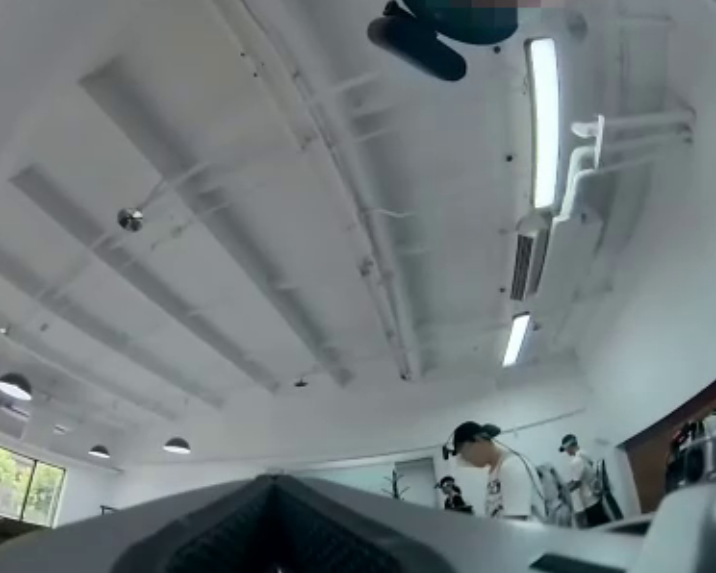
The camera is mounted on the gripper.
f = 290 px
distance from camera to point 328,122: 201 centimetres
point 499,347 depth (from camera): 507 centimetres
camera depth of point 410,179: 261 centimetres
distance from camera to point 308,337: 419 centimetres
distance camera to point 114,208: 228 centimetres
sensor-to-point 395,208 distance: 280 centimetres
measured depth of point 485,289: 385 centimetres
